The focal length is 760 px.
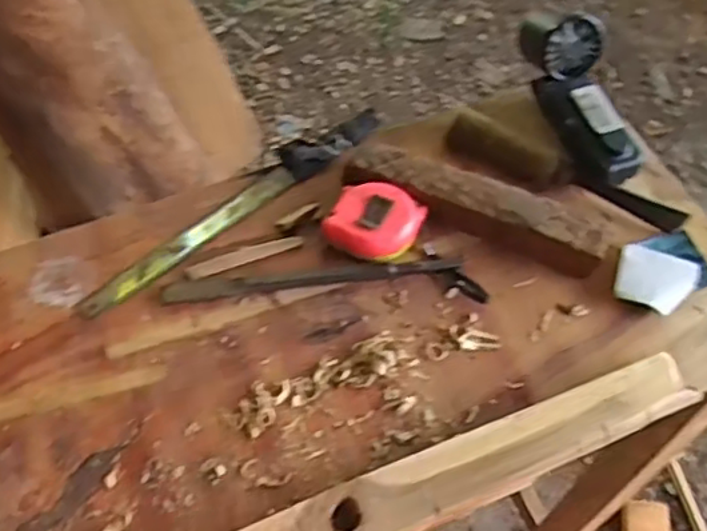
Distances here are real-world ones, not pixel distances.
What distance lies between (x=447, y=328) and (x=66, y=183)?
103.1cm

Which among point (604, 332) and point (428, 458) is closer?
point (428, 458)

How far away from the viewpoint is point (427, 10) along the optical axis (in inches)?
86.33

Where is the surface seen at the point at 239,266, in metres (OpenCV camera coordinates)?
(-0.091, 0.001, 0.602)

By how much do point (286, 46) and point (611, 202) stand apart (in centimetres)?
163.6

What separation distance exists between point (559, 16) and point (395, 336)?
12.60 inches

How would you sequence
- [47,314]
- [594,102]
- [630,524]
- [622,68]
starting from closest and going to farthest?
[47,314] < [594,102] < [630,524] < [622,68]

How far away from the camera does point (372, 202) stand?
0.613m

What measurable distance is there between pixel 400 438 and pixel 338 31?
1804 millimetres

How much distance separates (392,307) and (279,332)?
0.297ft

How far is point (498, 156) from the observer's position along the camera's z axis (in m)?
0.652

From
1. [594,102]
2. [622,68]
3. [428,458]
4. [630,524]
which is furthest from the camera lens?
[622,68]

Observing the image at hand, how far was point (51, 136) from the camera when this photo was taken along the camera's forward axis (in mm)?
1297

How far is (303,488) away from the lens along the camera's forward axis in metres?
0.511

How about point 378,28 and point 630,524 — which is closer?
point 630,524

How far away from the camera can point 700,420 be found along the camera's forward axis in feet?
2.062

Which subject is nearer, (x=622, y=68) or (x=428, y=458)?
(x=428, y=458)

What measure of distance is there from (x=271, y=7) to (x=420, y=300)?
6.016ft

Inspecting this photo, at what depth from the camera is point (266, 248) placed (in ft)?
2.006

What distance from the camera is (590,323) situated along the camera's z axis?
586 millimetres

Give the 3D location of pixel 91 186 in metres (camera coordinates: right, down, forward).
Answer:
(-0.479, -0.145, 1.380)

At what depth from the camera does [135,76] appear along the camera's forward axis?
1.243 metres

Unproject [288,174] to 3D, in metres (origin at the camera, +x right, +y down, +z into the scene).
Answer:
(-0.057, -0.080, 0.662)
